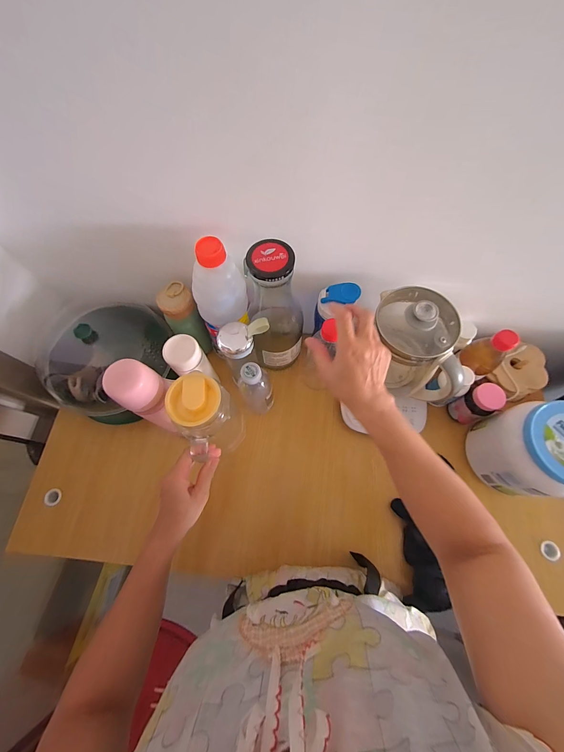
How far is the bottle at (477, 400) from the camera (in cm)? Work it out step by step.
Edges: (448, 415), (504, 390)
Physical size ≈ 11.3 cm
Apparent size = √((504 − 448)² + (415 − 390)²) = 61 px
Focal length ≈ 290 px
Distance from the camera = focal length × physical size ÷ apparent size = 290 × 11.3 ÷ 61 = 53.7 cm
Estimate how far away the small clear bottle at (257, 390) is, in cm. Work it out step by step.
Edges: (243, 364), (267, 411)
Physical size ≈ 9.7 cm
Apparent size = √((267 − 243)² + (411 − 364)²) = 53 px
Distance from the camera = focal length × physical size ÷ apparent size = 290 × 9.7 ÷ 53 = 53.1 cm
